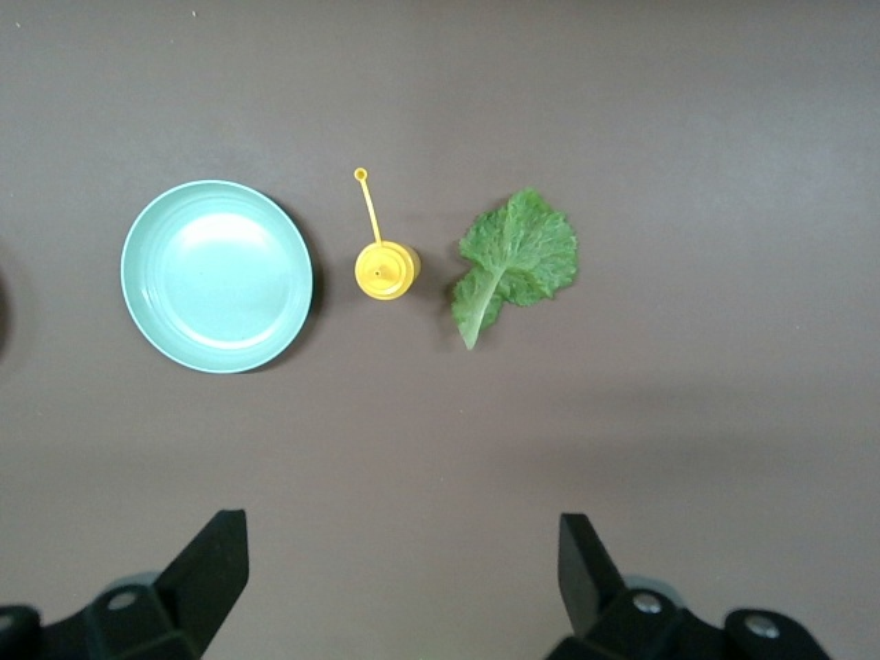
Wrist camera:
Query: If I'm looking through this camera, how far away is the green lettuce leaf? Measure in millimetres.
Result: 548 millimetres
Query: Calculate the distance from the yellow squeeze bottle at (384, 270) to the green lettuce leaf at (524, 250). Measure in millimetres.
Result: 185 millimetres
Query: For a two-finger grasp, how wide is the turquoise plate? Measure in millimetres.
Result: 196 millimetres
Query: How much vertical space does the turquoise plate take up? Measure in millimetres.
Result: 23 millimetres
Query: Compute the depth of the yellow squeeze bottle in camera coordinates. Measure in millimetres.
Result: 421 millimetres
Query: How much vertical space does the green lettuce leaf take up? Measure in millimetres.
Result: 38 millimetres
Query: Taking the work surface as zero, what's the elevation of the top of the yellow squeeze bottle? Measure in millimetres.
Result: 150 millimetres
